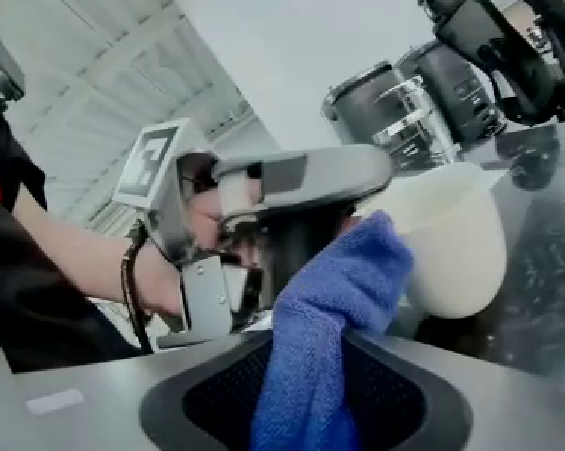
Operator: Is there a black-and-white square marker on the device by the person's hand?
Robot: Yes, there is a black-and-white square marker on it.
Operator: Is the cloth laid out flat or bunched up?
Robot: The cloth is bunched up.
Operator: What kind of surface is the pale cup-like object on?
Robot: A dark, shiny surface
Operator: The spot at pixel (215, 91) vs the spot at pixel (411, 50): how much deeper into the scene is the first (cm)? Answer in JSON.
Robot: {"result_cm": 162.7}
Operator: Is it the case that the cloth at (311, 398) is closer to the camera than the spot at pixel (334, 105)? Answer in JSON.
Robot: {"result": true}
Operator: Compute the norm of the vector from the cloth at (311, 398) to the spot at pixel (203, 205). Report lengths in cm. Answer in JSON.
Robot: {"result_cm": 12.3}
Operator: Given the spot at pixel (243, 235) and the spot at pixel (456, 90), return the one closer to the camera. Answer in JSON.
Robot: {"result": "spot at pixel (243, 235)"}
